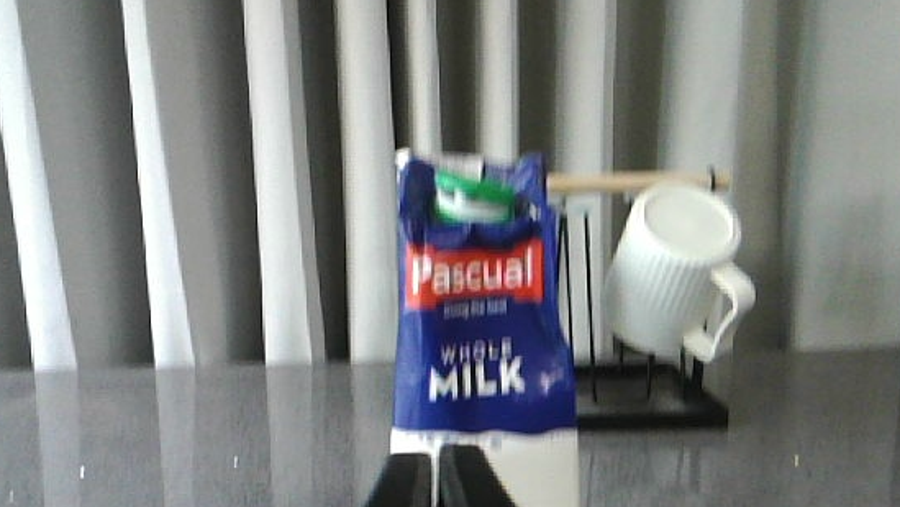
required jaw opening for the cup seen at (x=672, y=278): 97 mm
